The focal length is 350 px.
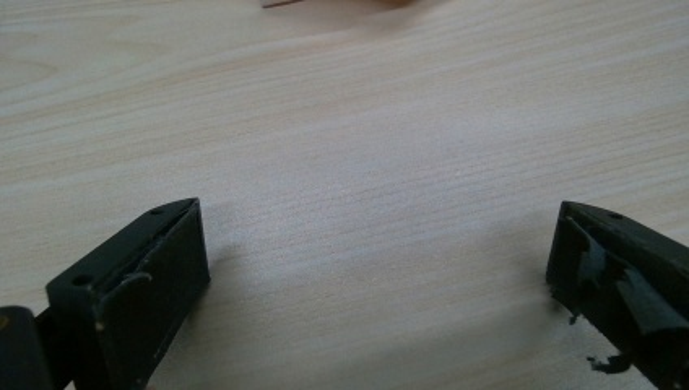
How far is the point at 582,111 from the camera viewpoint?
0.126 m

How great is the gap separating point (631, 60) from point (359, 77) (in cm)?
10.5

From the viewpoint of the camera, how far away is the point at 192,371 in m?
0.097

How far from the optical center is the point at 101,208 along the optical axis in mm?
117

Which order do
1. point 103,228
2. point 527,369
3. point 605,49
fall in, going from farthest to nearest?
point 605,49, point 103,228, point 527,369

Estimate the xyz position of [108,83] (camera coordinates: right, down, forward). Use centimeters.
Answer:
(-9.3, -4.4, 13.7)

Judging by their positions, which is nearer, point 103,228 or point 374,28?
point 103,228

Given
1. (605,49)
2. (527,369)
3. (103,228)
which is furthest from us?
(605,49)

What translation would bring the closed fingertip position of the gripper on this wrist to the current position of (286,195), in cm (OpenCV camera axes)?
(-2.9, -0.7, 0.3)

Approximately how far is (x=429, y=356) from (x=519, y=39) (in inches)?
4.94

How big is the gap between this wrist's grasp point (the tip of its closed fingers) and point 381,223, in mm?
3

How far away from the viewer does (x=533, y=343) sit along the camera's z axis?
0.096 metres

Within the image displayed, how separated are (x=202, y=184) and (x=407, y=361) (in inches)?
3.34

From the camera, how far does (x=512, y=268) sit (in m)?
0.105

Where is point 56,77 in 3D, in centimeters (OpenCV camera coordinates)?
(-11.5, -4.7, 13.9)

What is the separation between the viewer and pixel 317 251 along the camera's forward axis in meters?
0.109

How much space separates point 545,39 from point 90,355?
173 millimetres

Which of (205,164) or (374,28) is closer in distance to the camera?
(205,164)

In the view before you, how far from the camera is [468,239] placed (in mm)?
108

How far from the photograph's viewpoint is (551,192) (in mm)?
114

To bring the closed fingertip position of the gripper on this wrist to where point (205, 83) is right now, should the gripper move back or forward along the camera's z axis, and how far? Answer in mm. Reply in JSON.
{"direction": "forward", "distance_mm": 22}

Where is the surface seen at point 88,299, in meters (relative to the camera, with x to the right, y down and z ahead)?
(-0.040, 0.016, 0.055)

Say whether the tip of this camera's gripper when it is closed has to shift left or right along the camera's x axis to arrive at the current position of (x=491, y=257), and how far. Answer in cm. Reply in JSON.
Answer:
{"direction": "right", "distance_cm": 3.5}

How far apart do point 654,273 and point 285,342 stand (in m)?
0.085

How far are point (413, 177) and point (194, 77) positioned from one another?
9.3 centimetres

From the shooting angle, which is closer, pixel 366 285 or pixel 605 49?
pixel 366 285

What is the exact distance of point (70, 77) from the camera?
0.456 ft
